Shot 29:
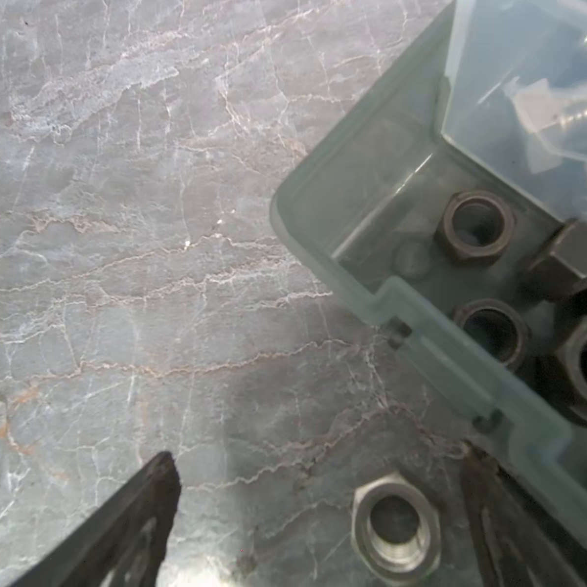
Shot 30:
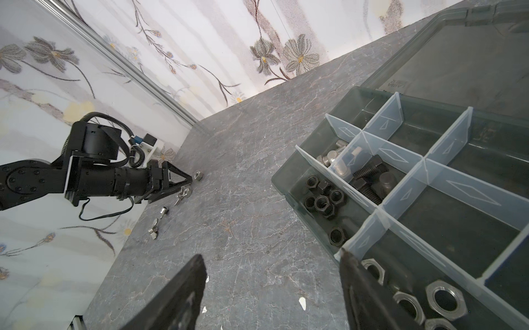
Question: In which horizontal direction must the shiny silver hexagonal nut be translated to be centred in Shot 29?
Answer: left

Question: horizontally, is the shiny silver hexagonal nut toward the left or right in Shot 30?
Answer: right

